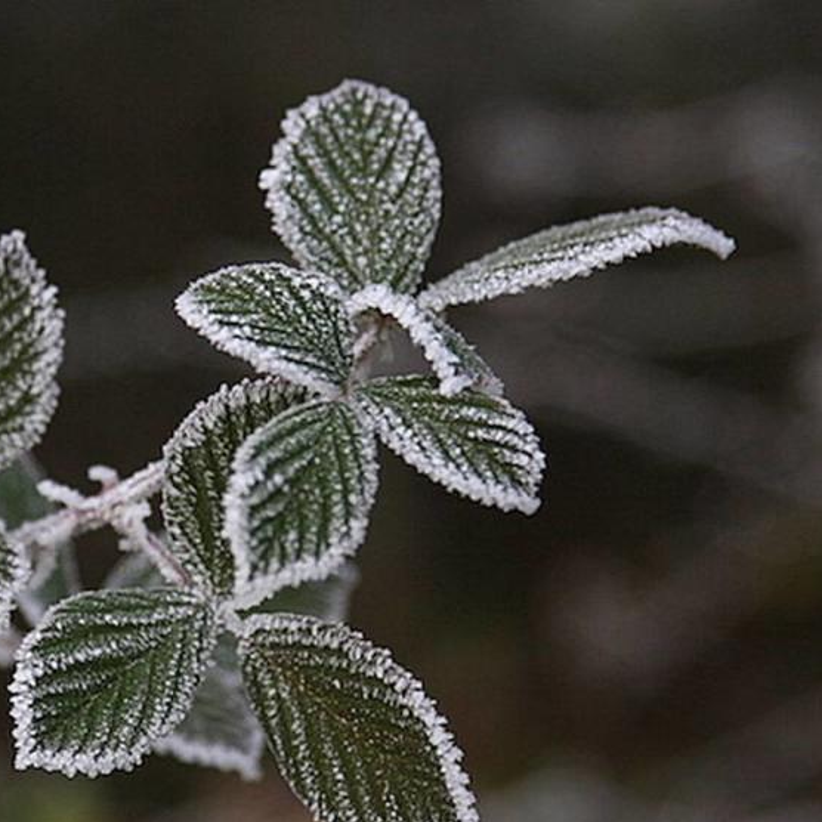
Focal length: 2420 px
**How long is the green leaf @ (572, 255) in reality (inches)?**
~1.5 in

